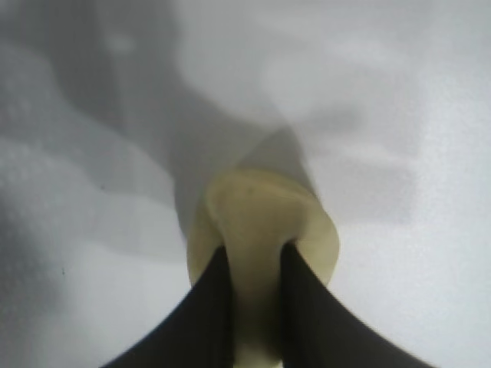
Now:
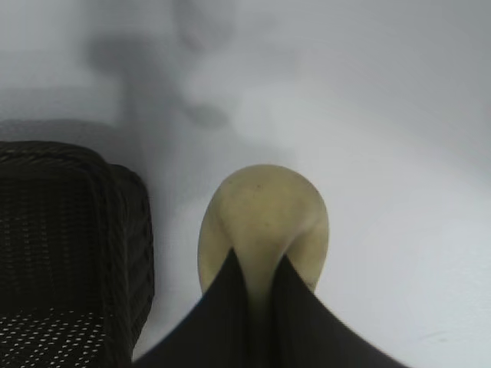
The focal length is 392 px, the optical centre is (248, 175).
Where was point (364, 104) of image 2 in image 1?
out of view
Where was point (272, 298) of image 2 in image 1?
on the gripper
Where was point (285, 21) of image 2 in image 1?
out of view
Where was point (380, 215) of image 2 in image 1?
[365, 187]
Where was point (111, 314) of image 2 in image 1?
out of view
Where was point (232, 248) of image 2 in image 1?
on the gripper
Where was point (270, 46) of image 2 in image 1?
out of view
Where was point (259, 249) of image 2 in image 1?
moved
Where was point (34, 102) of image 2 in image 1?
out of view
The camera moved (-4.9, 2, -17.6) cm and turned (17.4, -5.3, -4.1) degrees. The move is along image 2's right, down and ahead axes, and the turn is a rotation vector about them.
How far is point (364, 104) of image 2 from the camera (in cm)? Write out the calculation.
Same point in image 1: out of view, so can't triangulate
Depth ≈ 30.8 cm
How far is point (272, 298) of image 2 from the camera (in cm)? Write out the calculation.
Same point in image 1: it moves with the camera, so can't triangulate
Depth ≈ 8.9 cm
